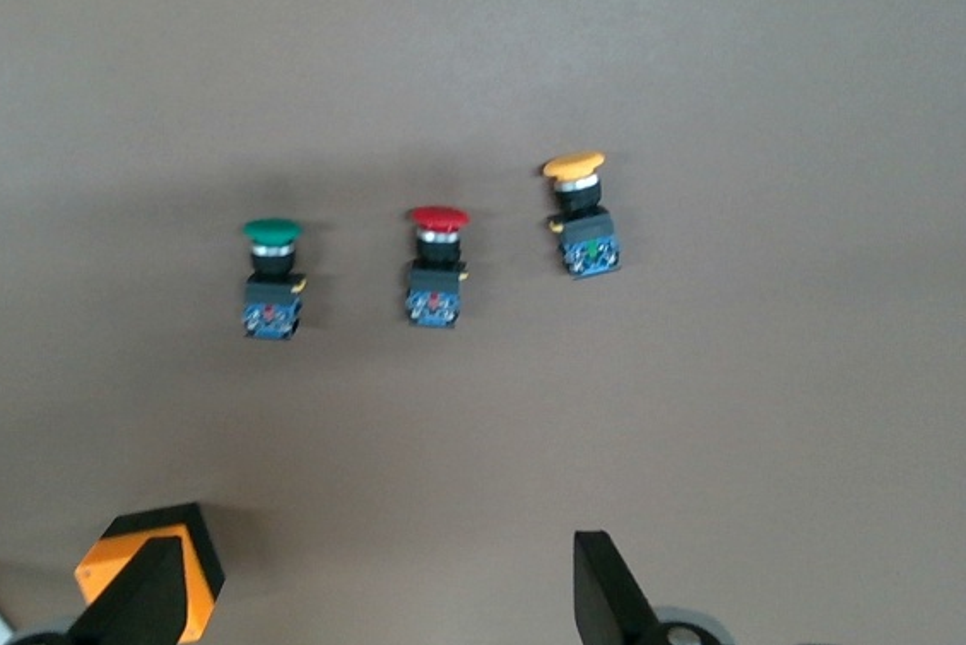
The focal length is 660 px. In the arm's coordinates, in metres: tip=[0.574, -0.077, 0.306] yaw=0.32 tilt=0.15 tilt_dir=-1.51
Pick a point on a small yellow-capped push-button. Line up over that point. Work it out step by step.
Small yellow-capped push-button: at (577, 165)
Going straight down, the gripper lands at: (418, 280)
Offset right in the picture ≈ 0.102 m
Offset up in the picture ≈ 0.075 m
Picture right, in the arm's axes = (cos(yaw), sin(yaw)) = (cos(0.32), sin(0.32)) = (0.949, 0.315)
Picture up, in the arm's axes = (-sin(yaw), cos(yaw)) = (-0.315, 0.949)
Move = offset right * picture right + offset up * picture up = 0.102 * (0.949, 0.315) + 0.075 * (-0.315, 0.949) = (0.073, 0.103) m
Goal = tip + move = (0.574, -0.077) + (0.073, 0.103) = (0.647, 0.026) m
Length of the move = sqrt(0.073^2 + 0.103^2) = 0.126 m
Lined up already (within 0.02 m)? 0.126 >= 0.02, so no
